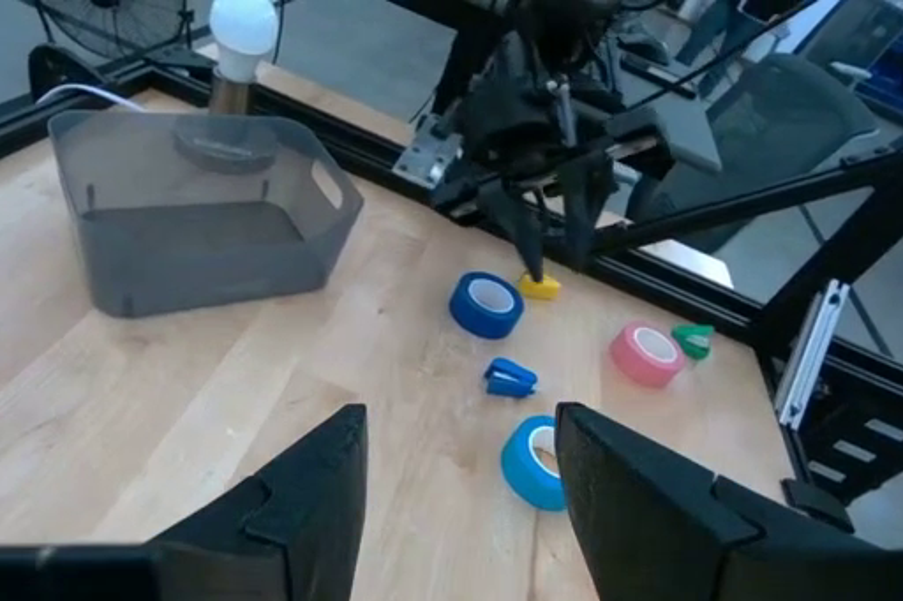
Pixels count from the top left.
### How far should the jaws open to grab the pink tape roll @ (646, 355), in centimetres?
5.8 centimeters

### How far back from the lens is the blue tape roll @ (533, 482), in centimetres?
37.5 centimeters

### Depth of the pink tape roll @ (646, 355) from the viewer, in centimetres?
50.3 centimeters

